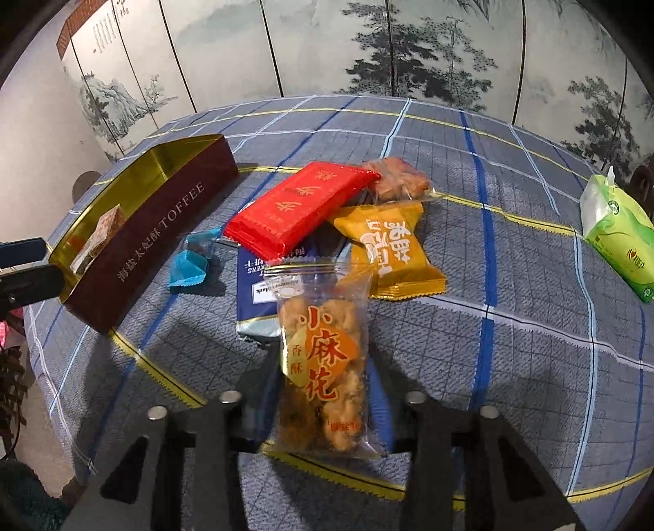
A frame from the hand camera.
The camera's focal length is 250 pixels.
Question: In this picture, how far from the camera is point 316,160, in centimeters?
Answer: 25 cm from the camera.

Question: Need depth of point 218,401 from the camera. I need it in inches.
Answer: I'd say 3 in.

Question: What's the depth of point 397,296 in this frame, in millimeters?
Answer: Roughly 141 mm.

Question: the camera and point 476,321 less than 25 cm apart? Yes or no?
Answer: Yes.

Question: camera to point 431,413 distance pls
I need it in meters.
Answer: I'd estimate 0.07 m.

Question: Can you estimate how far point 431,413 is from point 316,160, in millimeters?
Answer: I get 253 mm.

